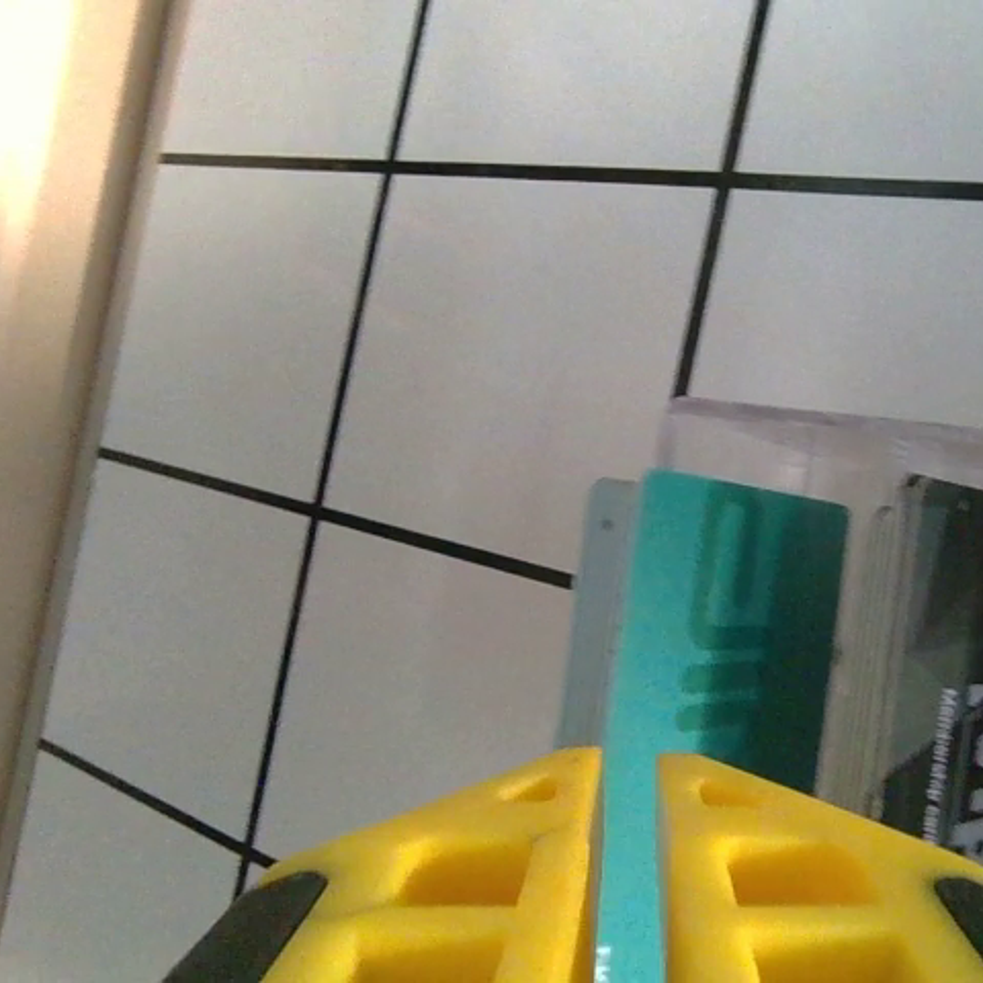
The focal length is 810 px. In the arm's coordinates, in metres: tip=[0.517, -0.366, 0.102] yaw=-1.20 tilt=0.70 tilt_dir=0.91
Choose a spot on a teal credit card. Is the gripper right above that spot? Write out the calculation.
Teal credit card: pixel (730, 615)
Where the gripper would land: (686, 758)
Offset right in the image ≈ 0.004 m
Offset up in the image ≈ 0.020 m
Image right, in the arm's axes = (cos(yaw), sin(yaw)) = (cos(-1.20), sin(-1.20)) = (0.362, -0.932)
Image up, in the arm's axes = (-sin(yaw), cos(yaw)) = (0.932, 0.362)
Move = offset right · image right + offset up · image up = 0.004 · (0.362, -0.932) + 0.020 · (0.932, 0.362) = (0.020, 0.004) m
Target = tip + move = (0.517, -0.366) + (0.020, 0.004) = (0.537, -0.362) m
Distance to move = √(0.020² + 0.004²) = 0.02040 m
Lined up (within 0.02 m)? 0.02040 ≥ 0.02, so no
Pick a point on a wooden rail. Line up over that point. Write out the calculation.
Wooden rail: pixel (44, 410)
Where the gripper would land: (686, 758)
Offset right in the image ≈ -0.258 m
Offset up in the image ≈ 0.089 m
Image right, in the arm's axes = (cos(yaw), sin(yaw)) = (cos(-1.20), sin(-1.20)) = (0.362, -0.932)
Image up, in the arm's axes = (-sin(yaw), cos(yaw)) = (0.932, 0.362)
Move = offset right · image right + offset up · image up = -0.258 · (0.362, -0.932) + 0.089 · (0.932, 0.362) = (-0.010, 0.273) m
Target = tip + move = (0.517, -0.366) + (-0.010, 0.273) = (0.507, -0.093) m
Distance to move = √((-0.010)² + 0.273²) = 0.273 m
Lined up to begin with (within 0.02 m)? 0.273 ≥ 0.02, so no
